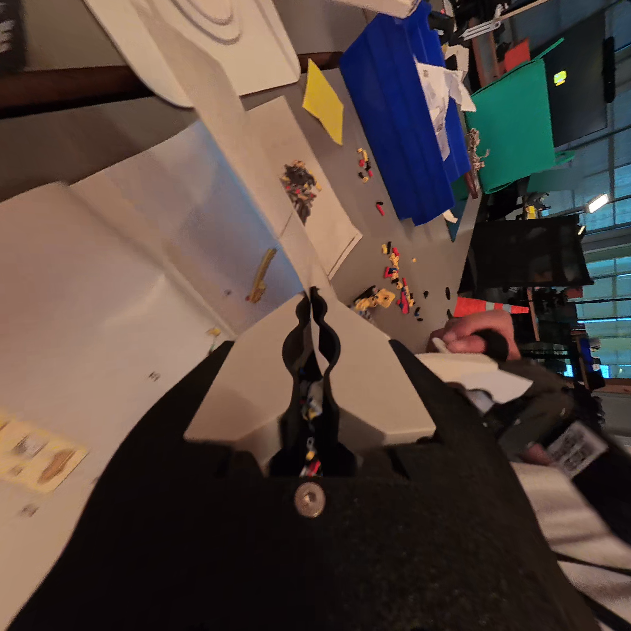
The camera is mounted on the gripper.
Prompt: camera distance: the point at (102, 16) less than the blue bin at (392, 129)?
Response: yes

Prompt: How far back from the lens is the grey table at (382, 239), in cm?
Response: 45.7

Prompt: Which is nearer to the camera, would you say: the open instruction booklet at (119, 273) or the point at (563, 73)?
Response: open instruction booklet at (119, 273)

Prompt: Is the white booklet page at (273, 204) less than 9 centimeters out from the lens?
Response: no

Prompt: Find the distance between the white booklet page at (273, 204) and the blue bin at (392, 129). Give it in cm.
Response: 39.5

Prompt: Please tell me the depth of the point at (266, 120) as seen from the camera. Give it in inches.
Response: 11.1

